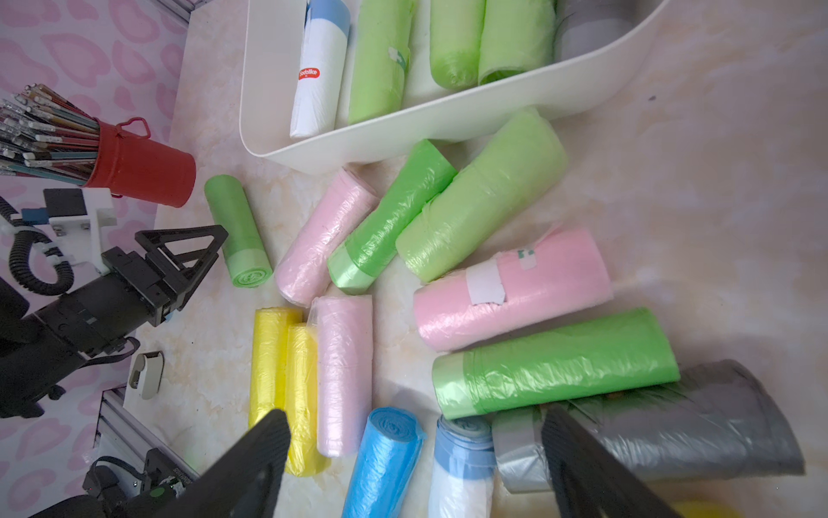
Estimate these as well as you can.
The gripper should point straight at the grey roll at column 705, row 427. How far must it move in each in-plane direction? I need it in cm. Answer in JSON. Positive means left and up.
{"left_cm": -15.3, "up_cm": -5.1}
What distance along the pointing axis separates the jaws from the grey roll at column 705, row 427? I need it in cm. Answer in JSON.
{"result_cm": 3.7}
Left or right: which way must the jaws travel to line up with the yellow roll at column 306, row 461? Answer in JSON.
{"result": "left"}
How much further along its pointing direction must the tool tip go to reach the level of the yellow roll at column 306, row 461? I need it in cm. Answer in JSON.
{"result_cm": 10.1}
